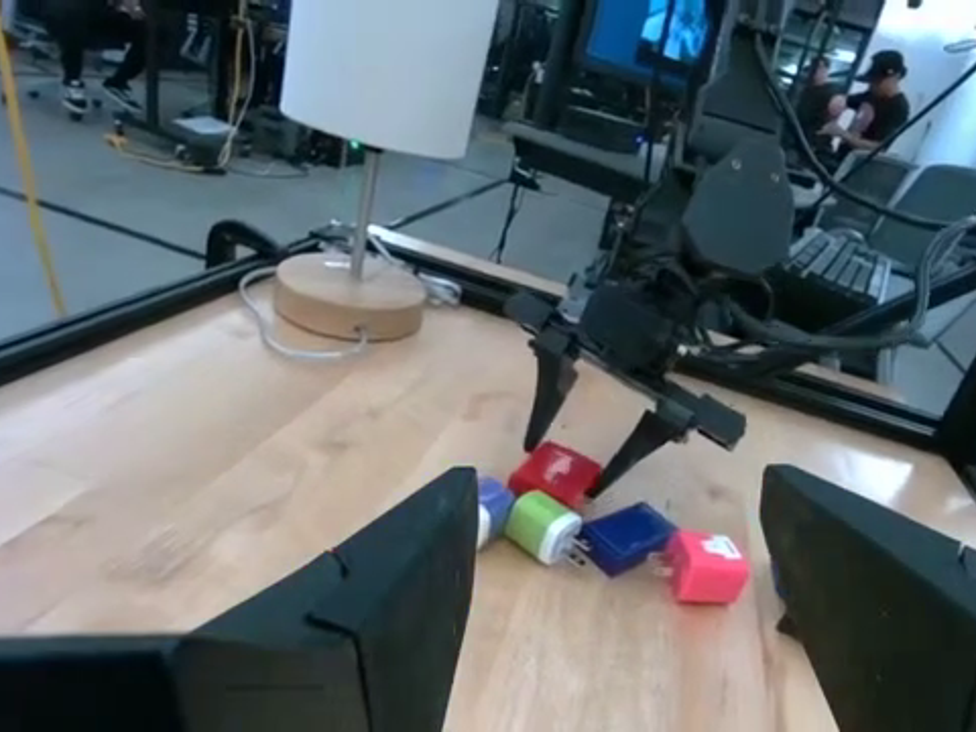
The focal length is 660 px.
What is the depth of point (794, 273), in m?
0.901
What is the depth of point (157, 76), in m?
4.222
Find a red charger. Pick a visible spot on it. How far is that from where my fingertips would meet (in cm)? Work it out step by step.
Where the fingertips would meet: pixel (617, 488), depth ≈ 11.0 cm
Red charger: pixel (556, 472), depth ≈ 42.5 cm
Ahead = object depth - fingertip depth = 42.5 - 11.0 = 31.5 cm
Right of the fingertips ≈ -1.0 cm
Down from the fingertips ≈ 4.5 cm
Distance = sqrt(ahead^2 + right^2 + down^2) = sqrt(31.5^2 + (-1.0)^2 + 4.5^2) = 31.8 cm
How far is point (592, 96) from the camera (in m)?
1.137
